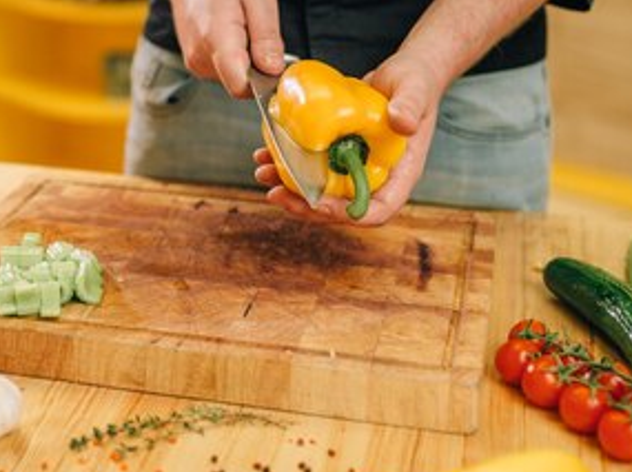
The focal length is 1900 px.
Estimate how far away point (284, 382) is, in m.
1.29
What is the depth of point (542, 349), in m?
1.33
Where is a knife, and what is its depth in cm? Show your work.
Position in the image: (284, 142)
Opposite edges: (251, 65), (316, 204)
Size in the image = √((316 − 251)² + (204 − 65)²) = 153 px
Actual size ≈ 11.5 cm
Distance from the camera = focal length × actual size / size in the image = 1900 × 11.5 / 153 = 142.8 cm
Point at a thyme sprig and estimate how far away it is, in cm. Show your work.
Position in the image: (167, 428)
Opposite edges: (69, 444), (282, 422)
Size in the image = √((282 − 69)² + (444 − 422)²) = 214 px
Actual size ≈ 14.5 cm
Distance from the camera = focal length × actual size / size in the image = 1900 × 14.5 / 214 = 128.7 cm
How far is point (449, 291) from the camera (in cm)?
139.0
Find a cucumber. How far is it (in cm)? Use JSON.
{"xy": [628, 324], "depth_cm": 134.3}
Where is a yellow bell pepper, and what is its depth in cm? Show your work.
Position in the image: (335, 129)
Opposite edges: (289, 65), (378, 189)
Size in the image = √((378 − 289)² + (189 − 65)²) = 153 px
Actual size ≈ 11.2 cm
Distance from the camera = focal length × actual size / size in the image = 1900 × 11.2 / 153 = 139.1 cm
